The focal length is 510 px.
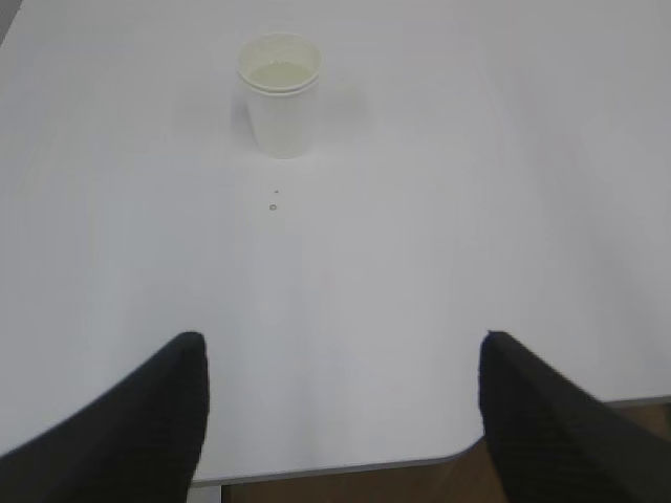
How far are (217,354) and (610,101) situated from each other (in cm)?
46.0

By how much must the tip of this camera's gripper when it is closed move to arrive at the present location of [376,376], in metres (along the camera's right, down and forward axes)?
(0.026, 0.068, 0.240)

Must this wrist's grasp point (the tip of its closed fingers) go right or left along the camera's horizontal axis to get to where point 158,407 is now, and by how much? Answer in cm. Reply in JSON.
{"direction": "left", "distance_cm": 3.3}

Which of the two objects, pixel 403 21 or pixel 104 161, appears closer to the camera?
pixel 104 161

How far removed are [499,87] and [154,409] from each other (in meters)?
0.529

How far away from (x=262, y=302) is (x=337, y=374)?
3.12 inches

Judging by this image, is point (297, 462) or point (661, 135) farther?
point (661, 135)

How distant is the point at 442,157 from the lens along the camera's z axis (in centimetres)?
48.3

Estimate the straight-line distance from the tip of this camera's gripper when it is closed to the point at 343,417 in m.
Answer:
0.241

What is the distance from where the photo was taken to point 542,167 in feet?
1.570

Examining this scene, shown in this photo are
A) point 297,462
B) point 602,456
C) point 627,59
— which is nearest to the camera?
point 602,456

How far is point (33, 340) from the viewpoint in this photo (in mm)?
369

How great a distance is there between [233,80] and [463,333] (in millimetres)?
345

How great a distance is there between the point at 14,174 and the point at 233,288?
23.1 centimetres

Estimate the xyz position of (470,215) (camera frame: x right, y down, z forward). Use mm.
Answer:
(116, -16, 444)

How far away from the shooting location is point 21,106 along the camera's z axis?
19.89 inches

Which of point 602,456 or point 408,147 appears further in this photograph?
point 408,147

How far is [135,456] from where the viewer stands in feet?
0.270

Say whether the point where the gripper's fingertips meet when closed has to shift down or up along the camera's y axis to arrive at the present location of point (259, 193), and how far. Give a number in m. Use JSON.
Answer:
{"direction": "up", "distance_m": 0.068}

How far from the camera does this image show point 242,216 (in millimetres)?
438

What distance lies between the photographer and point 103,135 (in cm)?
48.6

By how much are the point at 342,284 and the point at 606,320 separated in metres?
0.200

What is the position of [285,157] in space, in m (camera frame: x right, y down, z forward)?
(-0.046, -0.071, 0.475)

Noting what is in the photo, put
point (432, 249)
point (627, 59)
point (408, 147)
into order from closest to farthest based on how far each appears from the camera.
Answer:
1. point (432, 249)
2. point (408, 147)
3. point (627, 59)

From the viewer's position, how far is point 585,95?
53.7 centimetres

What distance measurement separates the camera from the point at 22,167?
462mm

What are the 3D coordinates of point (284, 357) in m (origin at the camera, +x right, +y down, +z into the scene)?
(-0.036, 0.088, 0.366)
